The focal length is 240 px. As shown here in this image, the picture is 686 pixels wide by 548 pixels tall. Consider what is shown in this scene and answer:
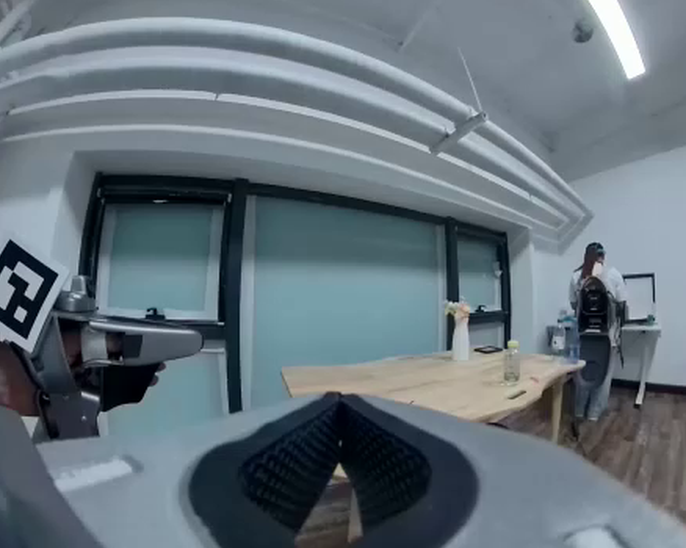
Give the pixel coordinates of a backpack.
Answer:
(594,302)

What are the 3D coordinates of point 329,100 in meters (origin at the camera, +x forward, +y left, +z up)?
(0.986, 0.058, 0.820)

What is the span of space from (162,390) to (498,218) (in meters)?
2.849

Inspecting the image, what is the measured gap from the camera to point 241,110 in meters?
0.998

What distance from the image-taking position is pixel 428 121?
1.151 meters

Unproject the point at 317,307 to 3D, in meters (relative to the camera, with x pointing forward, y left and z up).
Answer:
(1.531, 0.169, -0.221)

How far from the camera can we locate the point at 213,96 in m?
0.893

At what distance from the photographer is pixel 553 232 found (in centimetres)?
240.1

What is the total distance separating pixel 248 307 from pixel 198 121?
1077 millimetres

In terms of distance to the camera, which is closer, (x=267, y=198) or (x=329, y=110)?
(x=329, y=110)

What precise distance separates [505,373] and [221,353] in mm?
1438

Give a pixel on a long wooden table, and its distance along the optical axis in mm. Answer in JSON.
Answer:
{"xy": [444, 376], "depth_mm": 951}

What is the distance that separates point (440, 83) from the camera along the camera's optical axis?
1.731 metres

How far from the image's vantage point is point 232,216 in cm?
128.6

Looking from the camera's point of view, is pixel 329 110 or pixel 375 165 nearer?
pixel 329 110

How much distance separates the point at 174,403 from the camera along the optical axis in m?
1.120

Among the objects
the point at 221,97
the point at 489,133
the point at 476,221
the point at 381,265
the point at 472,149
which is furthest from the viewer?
the point at 476,221

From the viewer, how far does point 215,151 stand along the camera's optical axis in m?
1.046

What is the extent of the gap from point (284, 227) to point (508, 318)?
234.9 cm
